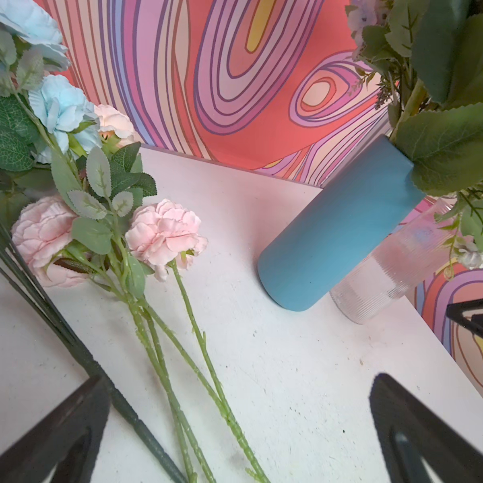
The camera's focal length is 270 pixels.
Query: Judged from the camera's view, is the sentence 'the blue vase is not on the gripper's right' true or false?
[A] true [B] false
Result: B
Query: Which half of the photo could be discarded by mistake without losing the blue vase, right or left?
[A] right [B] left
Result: B
